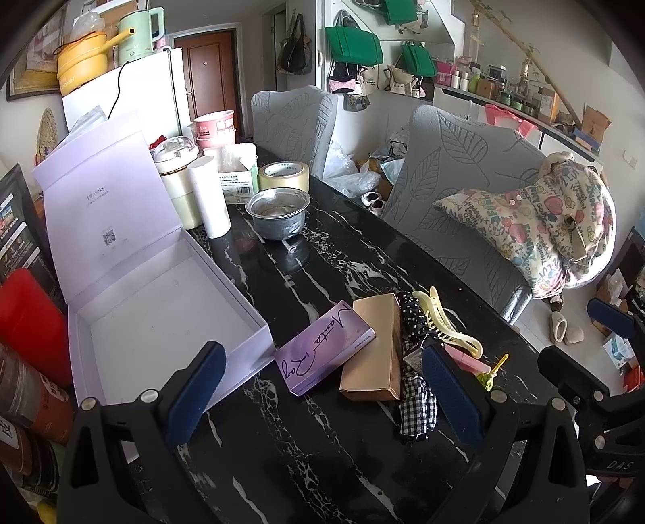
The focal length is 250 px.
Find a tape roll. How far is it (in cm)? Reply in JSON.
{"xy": [296, 170], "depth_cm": 48.3}
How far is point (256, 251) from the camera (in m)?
0.36
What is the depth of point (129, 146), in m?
0.28
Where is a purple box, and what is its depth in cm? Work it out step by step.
Location: (339, 333)
Edges: (283, 378), (360, 317)
Span in the image = √((360 − 283)² + (378 − 317)²) = 98 px
Real span ≈ 8.7 cm
Depth = focal length × real span ÷ span in the image = 250 × 8.7 ÷ 98 = 22.2 cm
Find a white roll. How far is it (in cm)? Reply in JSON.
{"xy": [202, 171], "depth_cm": 30.4}
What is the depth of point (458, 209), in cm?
37.0
